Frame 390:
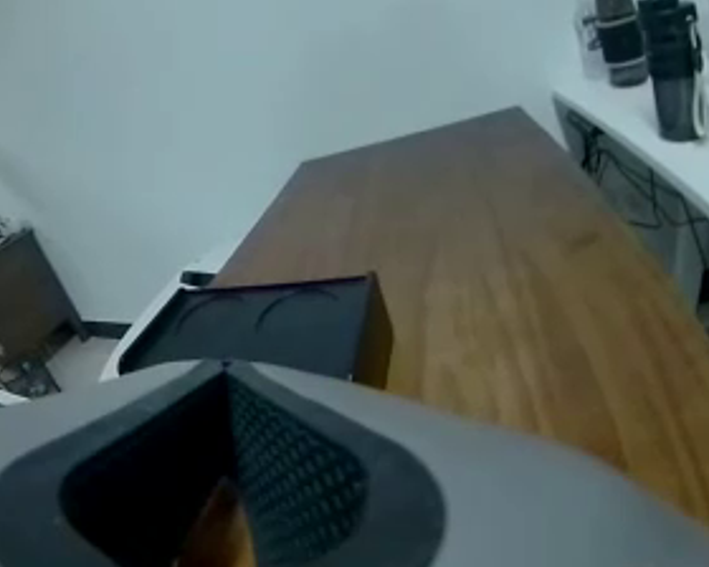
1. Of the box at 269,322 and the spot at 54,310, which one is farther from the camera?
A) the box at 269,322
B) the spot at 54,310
B
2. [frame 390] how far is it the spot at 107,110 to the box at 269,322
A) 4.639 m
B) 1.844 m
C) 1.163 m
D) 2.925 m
C
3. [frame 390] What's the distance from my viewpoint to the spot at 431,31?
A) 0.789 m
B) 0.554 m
A
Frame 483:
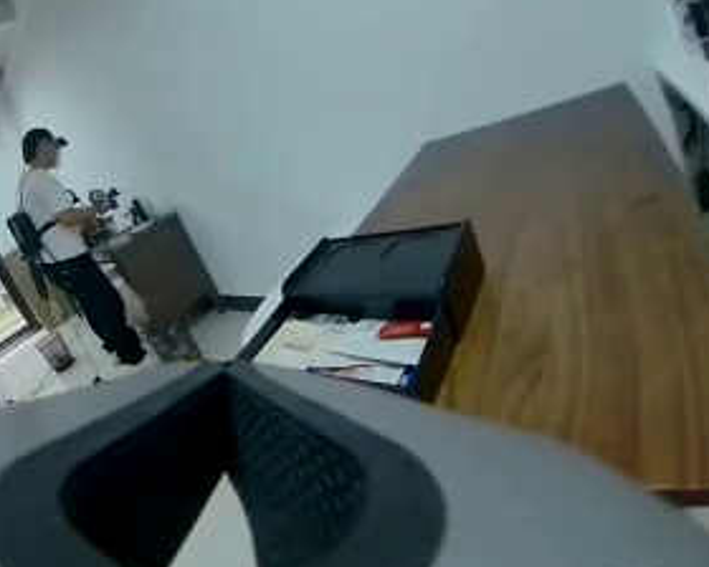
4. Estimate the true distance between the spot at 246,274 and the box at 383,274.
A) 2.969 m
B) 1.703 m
B
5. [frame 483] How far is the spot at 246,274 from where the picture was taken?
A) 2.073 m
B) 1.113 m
A
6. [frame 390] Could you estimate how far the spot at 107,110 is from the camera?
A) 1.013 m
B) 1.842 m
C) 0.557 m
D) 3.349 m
A
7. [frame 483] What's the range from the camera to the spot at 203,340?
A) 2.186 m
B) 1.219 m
A
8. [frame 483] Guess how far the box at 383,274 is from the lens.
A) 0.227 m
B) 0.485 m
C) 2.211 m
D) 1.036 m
B
